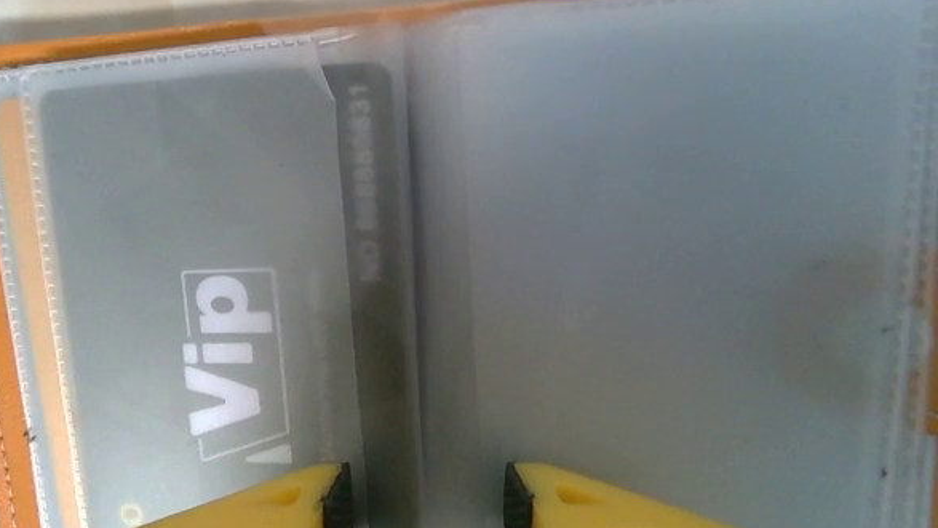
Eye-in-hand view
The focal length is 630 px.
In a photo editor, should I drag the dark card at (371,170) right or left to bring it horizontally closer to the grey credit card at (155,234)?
left
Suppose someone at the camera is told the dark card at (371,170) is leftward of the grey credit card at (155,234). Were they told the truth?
no
